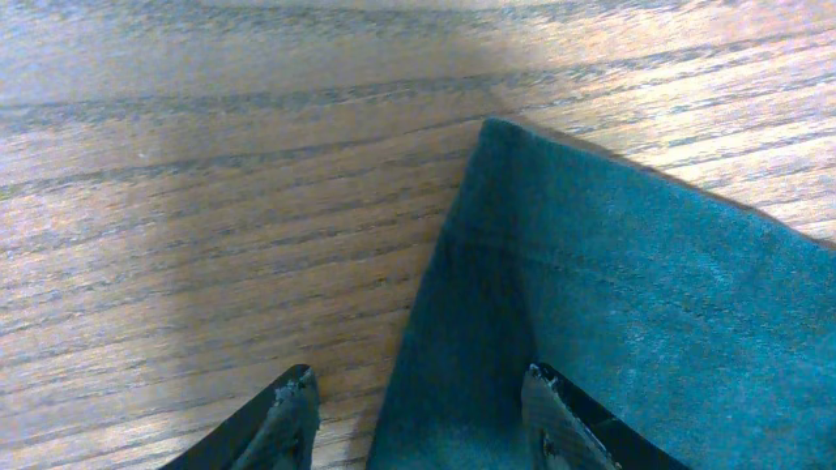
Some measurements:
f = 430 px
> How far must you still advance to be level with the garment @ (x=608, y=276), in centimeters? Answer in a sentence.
Only counting the approach direction, the garment @ (x=608, y=276) is forward of the fingertip plane by 1.3 cm.
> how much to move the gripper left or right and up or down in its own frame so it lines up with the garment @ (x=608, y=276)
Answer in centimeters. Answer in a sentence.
The alignment correction needed for the garment @ (x=608, y=276) in the gripper frame is 4.4 cm right and 2.1 cm up.
